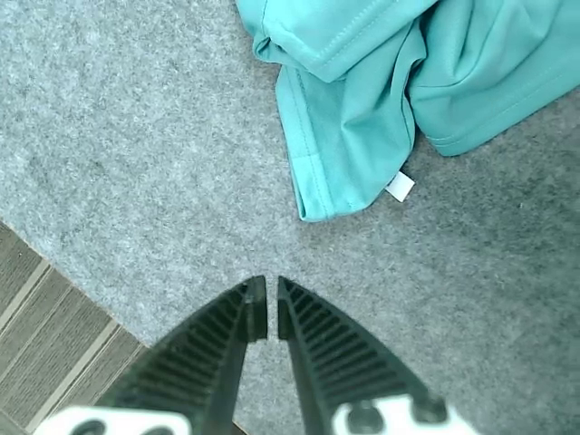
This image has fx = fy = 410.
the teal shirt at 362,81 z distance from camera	21cm
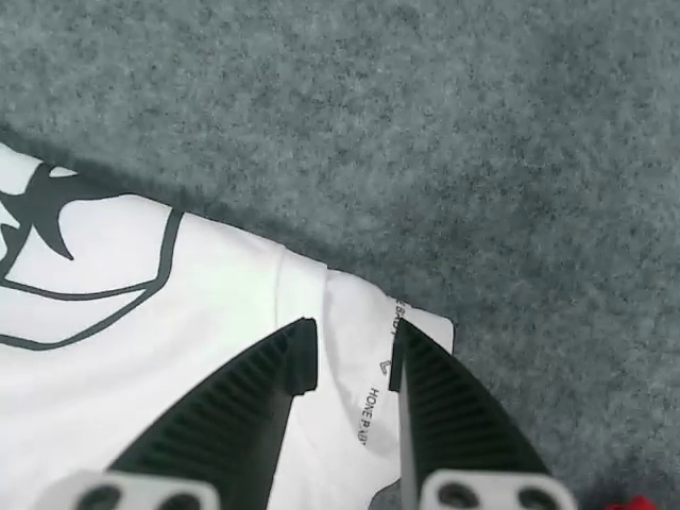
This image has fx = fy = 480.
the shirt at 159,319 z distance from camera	18cm
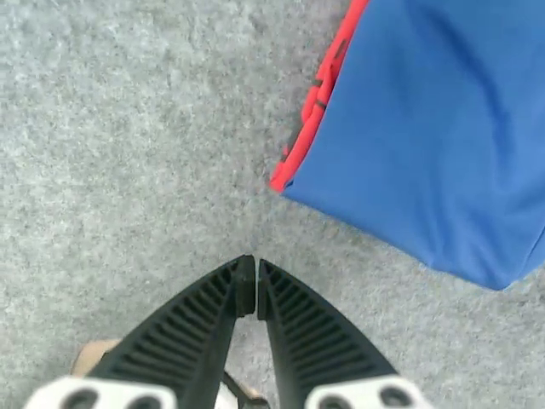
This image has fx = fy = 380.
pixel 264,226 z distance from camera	25cm
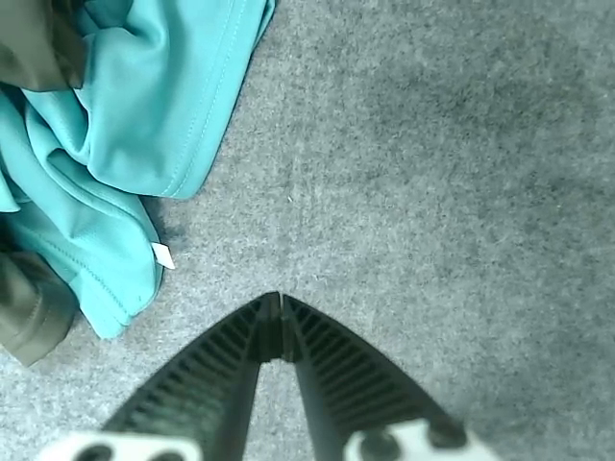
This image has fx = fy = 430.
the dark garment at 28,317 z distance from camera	22cm
